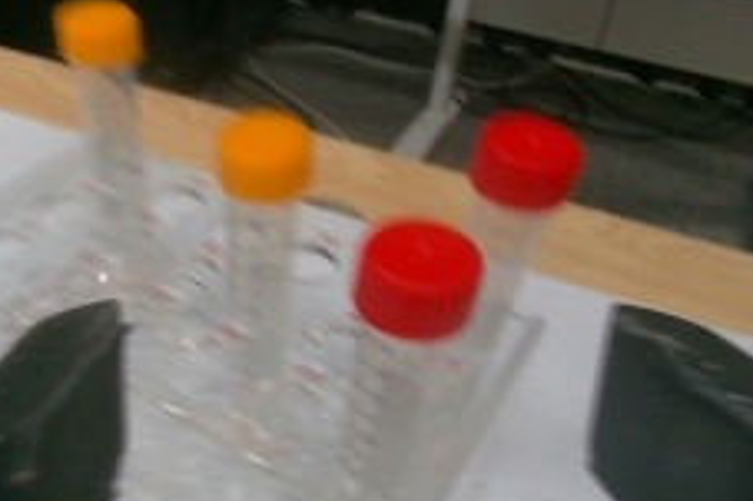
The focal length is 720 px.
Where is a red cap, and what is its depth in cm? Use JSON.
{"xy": [422, 263], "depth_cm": 11.5}
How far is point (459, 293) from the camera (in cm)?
11.4
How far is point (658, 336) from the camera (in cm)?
8.8
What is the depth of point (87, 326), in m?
0.087
